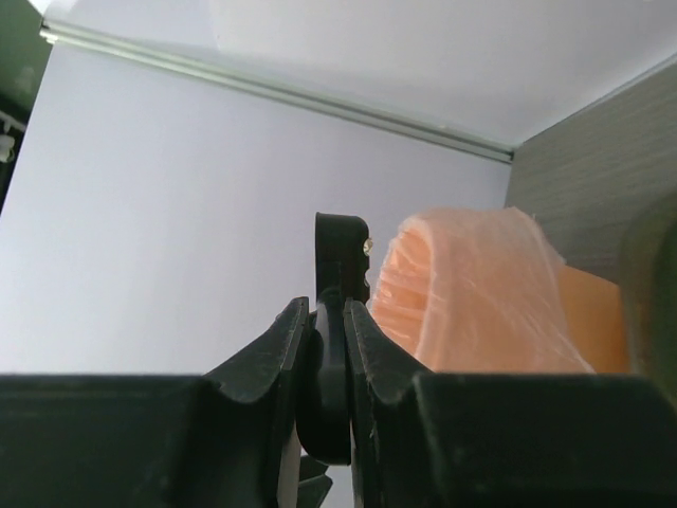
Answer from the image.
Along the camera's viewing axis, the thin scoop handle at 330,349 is 11.3 centimeters out.
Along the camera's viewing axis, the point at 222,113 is 81.6 centimeters out.
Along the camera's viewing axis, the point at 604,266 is 50.3 centimeters out.
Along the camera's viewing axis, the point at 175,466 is 3.2 centimeters out.
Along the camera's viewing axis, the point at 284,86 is 80.5 centimeters out.
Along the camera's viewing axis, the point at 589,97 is 61.4 centimeters out.
